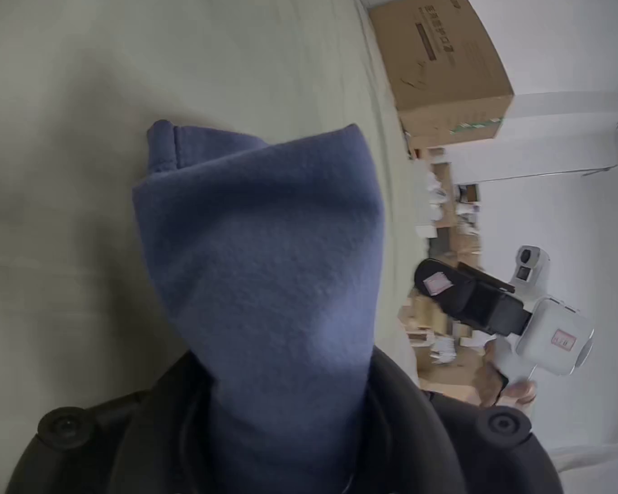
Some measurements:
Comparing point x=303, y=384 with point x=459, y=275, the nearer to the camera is point x=303, y=384.
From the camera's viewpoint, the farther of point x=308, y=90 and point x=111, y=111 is point x=308, y=90.
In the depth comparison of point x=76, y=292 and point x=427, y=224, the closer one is point x=76, y=292.
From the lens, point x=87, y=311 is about 6.4 centimetres away.
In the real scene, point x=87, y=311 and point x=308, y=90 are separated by 23.5 centimetres, point to point.
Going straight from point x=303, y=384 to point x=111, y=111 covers 11.5 centimetres.
